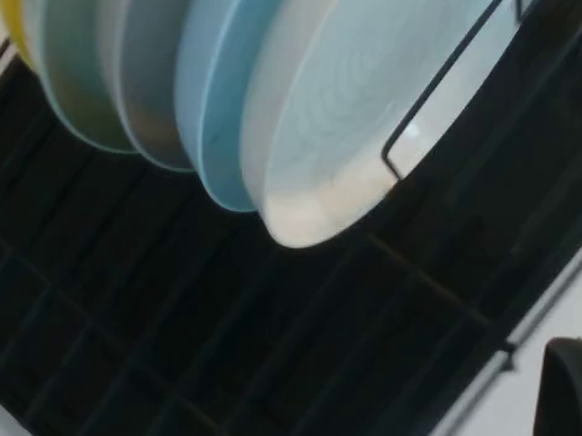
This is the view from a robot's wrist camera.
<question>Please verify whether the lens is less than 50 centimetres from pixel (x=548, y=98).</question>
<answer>yes</answer>
